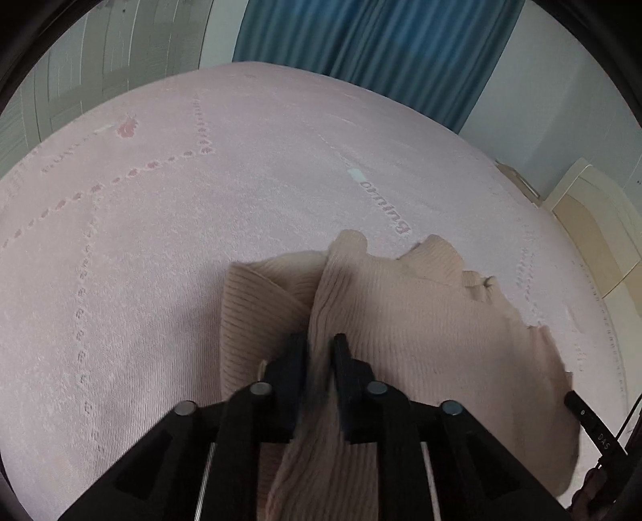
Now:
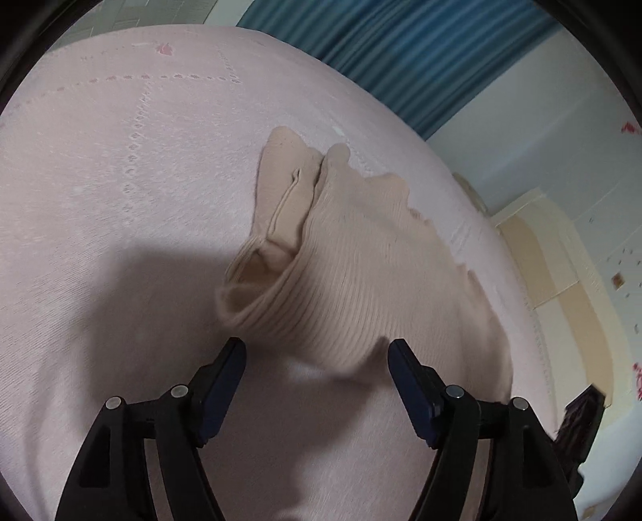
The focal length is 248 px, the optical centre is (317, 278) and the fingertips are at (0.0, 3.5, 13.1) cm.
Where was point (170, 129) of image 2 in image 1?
[114, 289]
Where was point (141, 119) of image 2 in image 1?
[84, 277]
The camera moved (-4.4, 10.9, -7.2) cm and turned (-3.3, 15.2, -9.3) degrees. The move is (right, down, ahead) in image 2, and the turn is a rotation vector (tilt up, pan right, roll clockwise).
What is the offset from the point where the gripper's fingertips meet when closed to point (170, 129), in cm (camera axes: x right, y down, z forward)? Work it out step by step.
Same point in image 1: (114, 289)
Lens distortion: too large to triangulate
Depth ≈ 16.2 cm
Right of the camera ≈ -13.1 cm
Down from the camera ≈ -13.3 cm
From the fingertips = (right, down, depth) − fingertips = (-13.1, -13.3, 16.2) − (0.0, 3.5, 13.1) = (-13.1, -16.8, 3.1) cm
If I closed now, would that point be between the fingertips? no
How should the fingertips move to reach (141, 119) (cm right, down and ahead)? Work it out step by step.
Same point in image 1: (84, 277)
Lens distortion: too large to triangulate
Depth ≈ 14.7 cm
Right of the camera ≈ -16.2 cm
Down from the camera ≈ -14.7 cm
From the fingertips = (right, down, depth) − fingertips = (-16.2, -14.7, 14.7) − (0.0, 3.5, 13.1) = (-16.2, -18.2, 1.6) cm
If I closed now, would that point be between the fingertips? no
